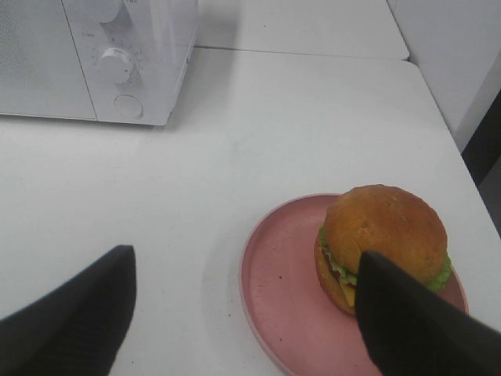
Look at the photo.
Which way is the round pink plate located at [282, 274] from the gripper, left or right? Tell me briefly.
Right.
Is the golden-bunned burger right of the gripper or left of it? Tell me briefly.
Looks like right.
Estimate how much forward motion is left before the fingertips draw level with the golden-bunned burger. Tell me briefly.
17.8 cm forward.
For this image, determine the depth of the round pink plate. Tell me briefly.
Maybe 39.4 cm.
